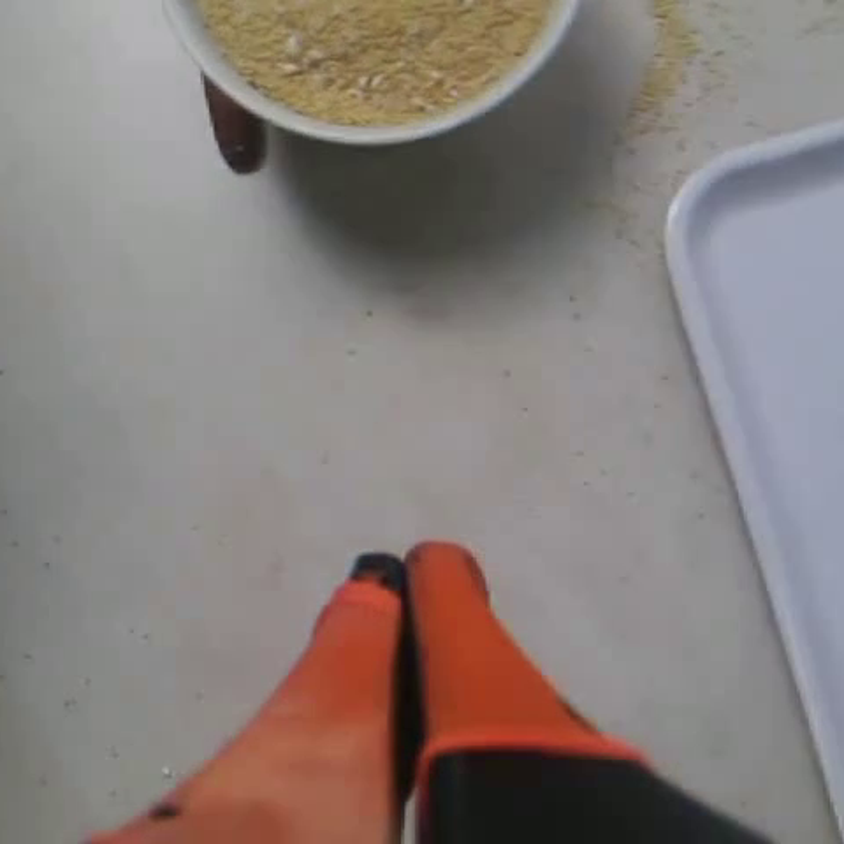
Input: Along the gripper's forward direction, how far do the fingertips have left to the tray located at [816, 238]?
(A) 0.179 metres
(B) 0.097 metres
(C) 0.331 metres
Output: (A) 0.179 metres
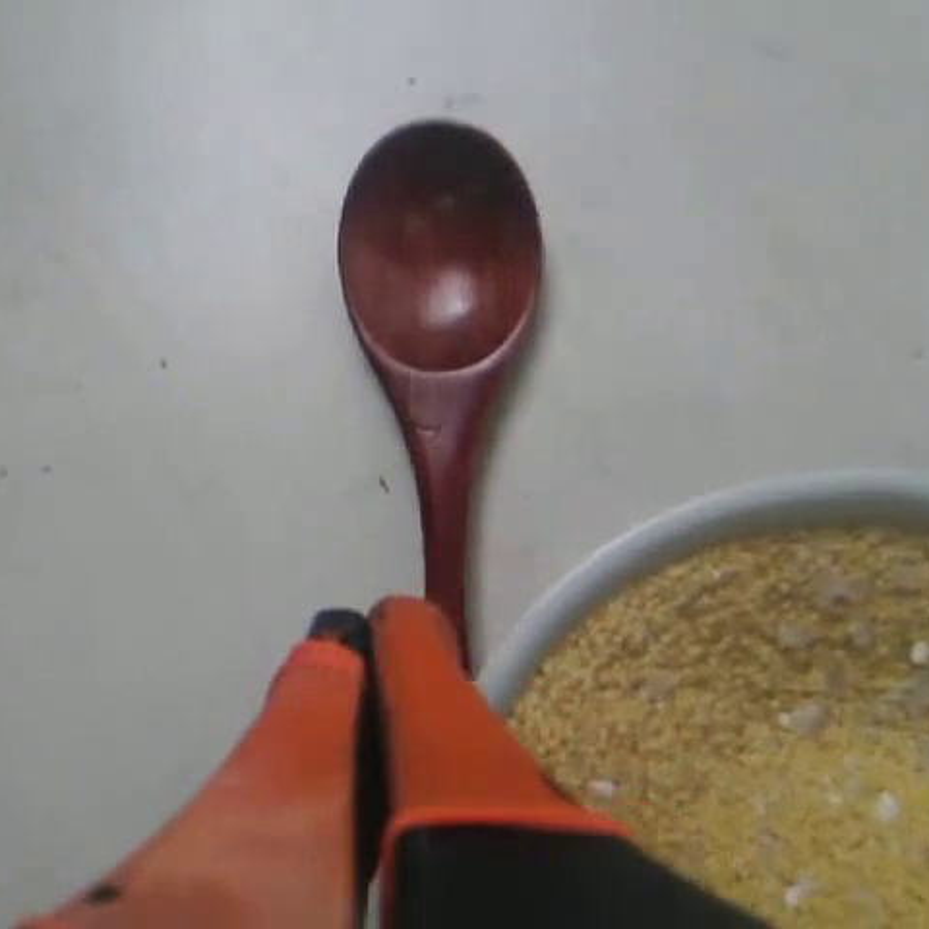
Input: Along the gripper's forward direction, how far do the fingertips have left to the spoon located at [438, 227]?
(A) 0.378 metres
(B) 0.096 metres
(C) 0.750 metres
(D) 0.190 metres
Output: (B) 0.096 metres
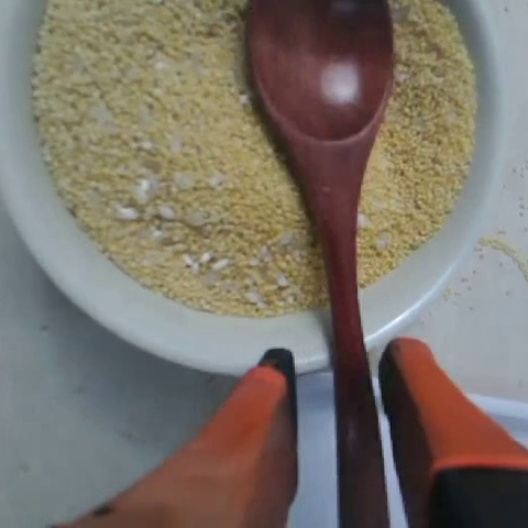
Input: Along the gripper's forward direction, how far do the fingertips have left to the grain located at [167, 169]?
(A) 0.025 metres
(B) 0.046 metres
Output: (A) 0.025 metres
